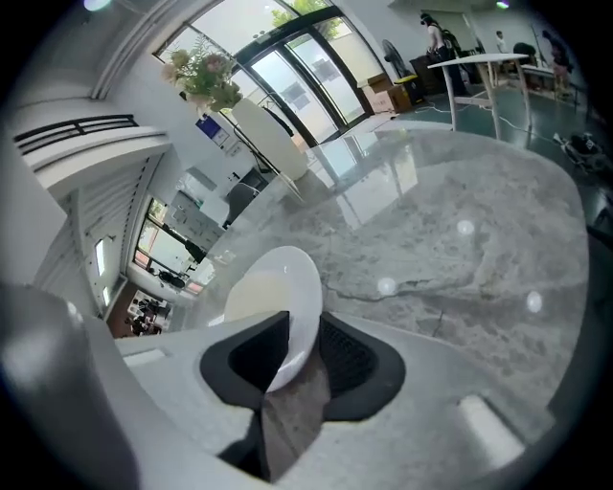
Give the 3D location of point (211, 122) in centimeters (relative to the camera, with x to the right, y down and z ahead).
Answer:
(-174.5, -227.8, 195.7)

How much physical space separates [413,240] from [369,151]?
19.3 cm

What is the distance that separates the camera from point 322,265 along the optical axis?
13.7 cm

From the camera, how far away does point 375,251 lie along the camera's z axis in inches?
4.25

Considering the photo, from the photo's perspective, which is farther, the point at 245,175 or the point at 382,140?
the point at 245,175

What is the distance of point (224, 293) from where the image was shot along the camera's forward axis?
250 millimetres

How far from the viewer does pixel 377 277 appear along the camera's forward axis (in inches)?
3.80

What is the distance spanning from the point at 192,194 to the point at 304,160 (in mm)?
3162

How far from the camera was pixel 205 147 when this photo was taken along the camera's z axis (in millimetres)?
2216

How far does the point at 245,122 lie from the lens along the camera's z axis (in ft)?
0.792

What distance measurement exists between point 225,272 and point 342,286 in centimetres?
28.8

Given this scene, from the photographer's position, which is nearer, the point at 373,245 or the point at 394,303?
the point at 394,303

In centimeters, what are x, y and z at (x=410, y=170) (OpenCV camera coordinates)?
(11.5, -7.9, 12.7)

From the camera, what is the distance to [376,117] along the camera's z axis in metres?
2.257

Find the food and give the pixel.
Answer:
(251,291)

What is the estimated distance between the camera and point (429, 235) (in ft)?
0.277

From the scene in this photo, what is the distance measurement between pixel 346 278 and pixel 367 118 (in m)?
4.016

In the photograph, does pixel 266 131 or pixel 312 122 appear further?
pixel 312 122
